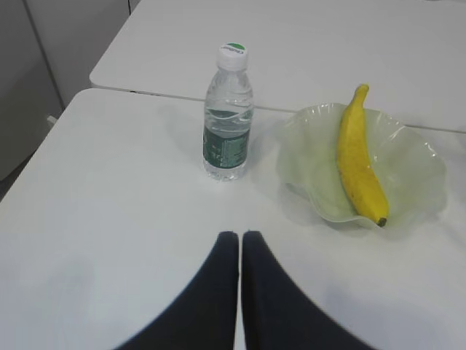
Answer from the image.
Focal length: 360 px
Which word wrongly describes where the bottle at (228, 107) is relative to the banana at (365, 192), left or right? Right
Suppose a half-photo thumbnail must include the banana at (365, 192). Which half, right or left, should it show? Right
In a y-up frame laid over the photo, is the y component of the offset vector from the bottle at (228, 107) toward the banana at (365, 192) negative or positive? Negative
